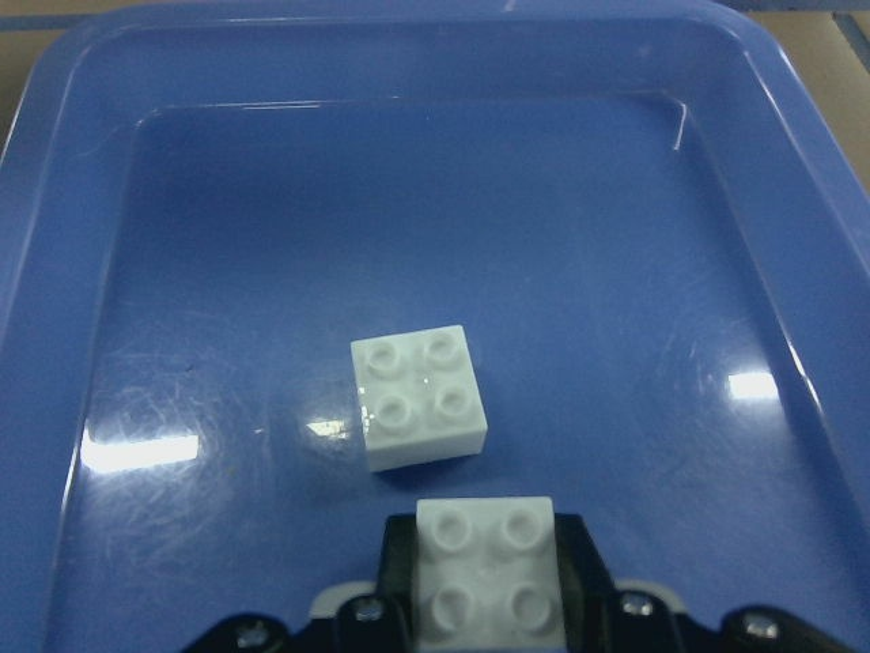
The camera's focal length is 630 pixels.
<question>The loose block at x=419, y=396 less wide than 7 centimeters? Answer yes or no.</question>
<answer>Yes.</answer>
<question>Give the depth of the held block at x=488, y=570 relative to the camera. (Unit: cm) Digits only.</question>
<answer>13.9</answer>
